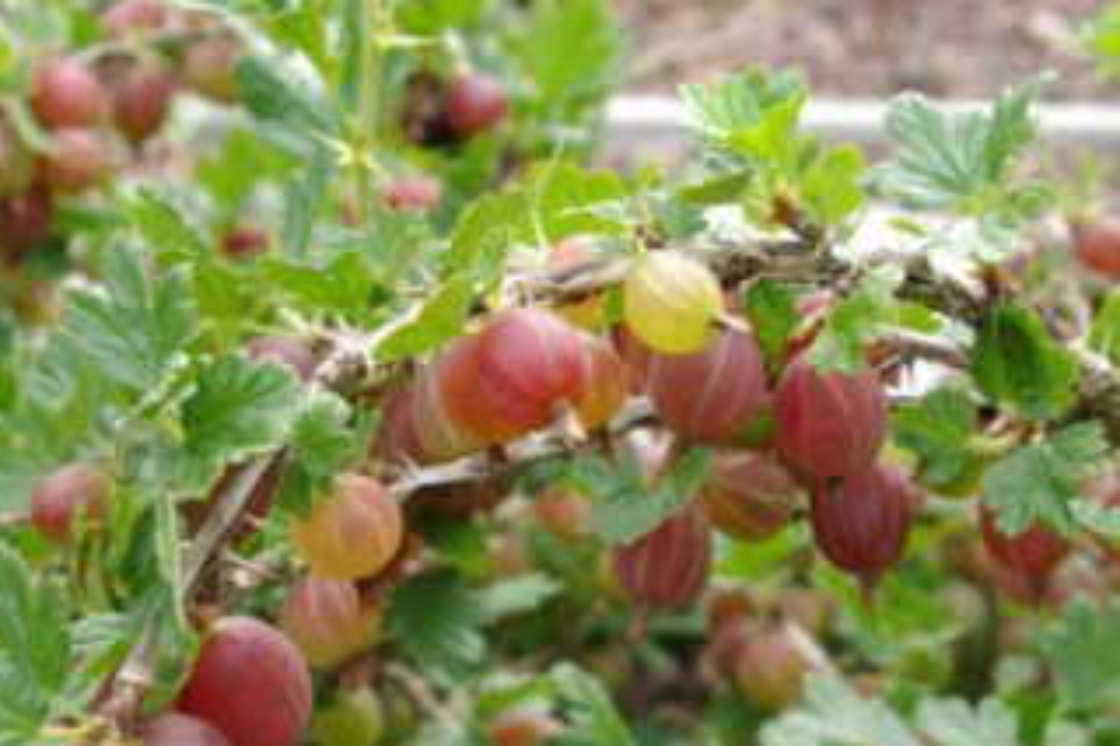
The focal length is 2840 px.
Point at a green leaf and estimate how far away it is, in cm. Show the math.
Pixel: (964, 162)
Edge pixels: (887, 127), (1041, 190)
Size in pixels = sqrt((1041 - 887)^2 + (190 - 127)^2) = 166 px
True size ≈ 2.4 cm
Distance = focal length * true size / size in pixels = 2840 * 2.4 / 166 = 41.1 cm
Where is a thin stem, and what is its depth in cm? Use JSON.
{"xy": [369, 61], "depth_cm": 48.4}
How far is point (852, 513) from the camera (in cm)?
41.5
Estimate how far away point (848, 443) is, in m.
0.40
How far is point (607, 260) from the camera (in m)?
0.40
